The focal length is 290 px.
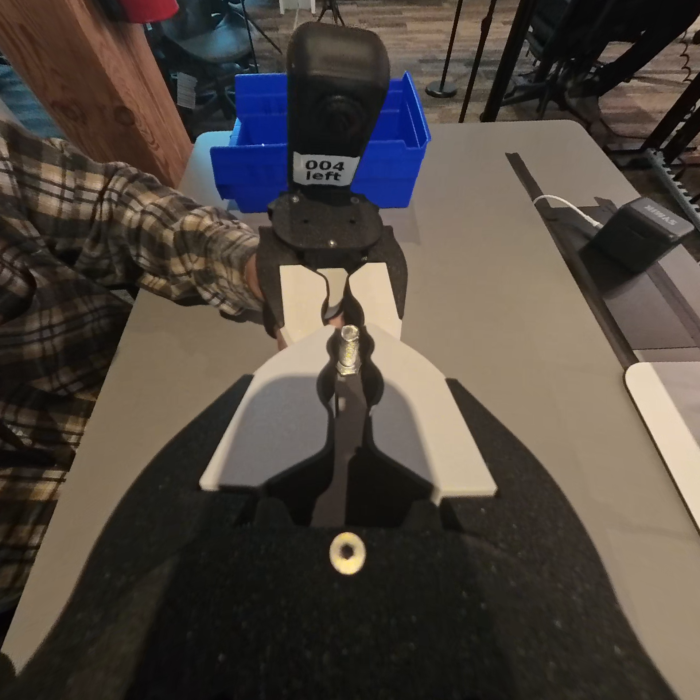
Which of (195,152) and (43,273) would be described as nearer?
(43,273)

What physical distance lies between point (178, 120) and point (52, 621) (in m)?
0.914

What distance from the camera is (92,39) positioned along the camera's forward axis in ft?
1.573

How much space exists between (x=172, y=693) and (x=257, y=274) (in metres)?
0.164

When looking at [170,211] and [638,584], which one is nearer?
[638,584]

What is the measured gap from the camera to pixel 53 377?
1.007 feet

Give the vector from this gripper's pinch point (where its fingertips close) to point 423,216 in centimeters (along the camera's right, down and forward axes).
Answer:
(11.4, -19.8, 31.3)

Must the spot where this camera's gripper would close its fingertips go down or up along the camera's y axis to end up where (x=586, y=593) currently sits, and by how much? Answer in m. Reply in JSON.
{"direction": "down", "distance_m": 0.049}

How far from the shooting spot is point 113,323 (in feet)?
1.208

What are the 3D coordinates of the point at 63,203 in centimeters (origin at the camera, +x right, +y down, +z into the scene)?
(-30.2, -15.4, 31.0)

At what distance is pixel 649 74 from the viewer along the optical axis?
2453mm

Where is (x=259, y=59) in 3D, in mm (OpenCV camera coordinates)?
(-785, -2527, 2556)

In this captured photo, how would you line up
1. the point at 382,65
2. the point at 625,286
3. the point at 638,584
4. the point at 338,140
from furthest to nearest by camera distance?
1. the point at 625,286
2. the point at 638,584
3. the point at 338,140
4. the point at 382,65

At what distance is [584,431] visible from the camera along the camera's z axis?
295mm

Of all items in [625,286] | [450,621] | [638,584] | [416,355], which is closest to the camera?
[450,621]

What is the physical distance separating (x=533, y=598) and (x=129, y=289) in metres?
0.502

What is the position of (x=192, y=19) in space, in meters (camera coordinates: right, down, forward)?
(-0.945, -1.986, 1.763)

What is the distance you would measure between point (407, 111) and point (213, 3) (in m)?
2.497

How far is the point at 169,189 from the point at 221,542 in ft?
1.370

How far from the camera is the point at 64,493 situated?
10.65 inches

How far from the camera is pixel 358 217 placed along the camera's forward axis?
195 mm

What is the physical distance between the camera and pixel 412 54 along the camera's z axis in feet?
8.824

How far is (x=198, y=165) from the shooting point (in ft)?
1.727

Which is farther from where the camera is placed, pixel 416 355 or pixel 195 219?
pixel 195 219

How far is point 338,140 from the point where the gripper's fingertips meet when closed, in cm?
10.4

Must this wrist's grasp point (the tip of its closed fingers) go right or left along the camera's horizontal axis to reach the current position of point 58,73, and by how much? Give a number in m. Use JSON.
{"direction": "left", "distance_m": 0.507}

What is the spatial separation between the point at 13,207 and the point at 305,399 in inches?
15.53
